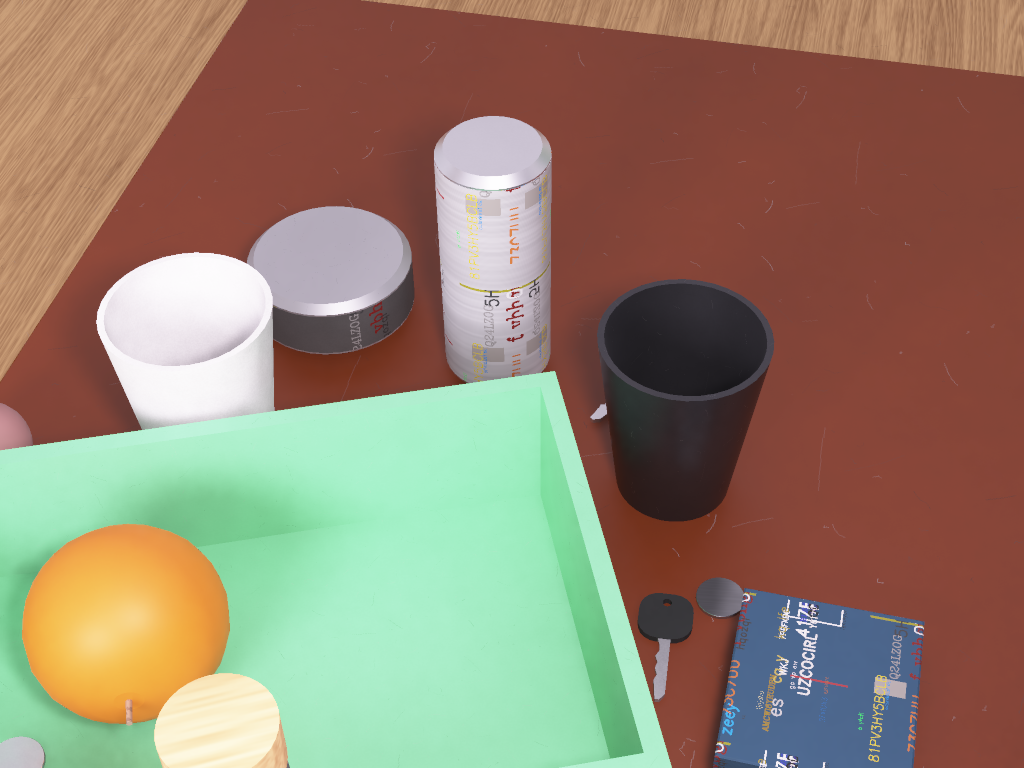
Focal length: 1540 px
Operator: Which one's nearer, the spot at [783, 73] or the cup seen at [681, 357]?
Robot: The cup seen at [681, 357].
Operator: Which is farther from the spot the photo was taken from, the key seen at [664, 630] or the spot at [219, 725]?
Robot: The key seen at [664, 630].
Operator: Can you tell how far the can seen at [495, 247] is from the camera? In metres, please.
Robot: 0.701 m.
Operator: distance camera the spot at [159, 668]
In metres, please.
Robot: 0.592 m.
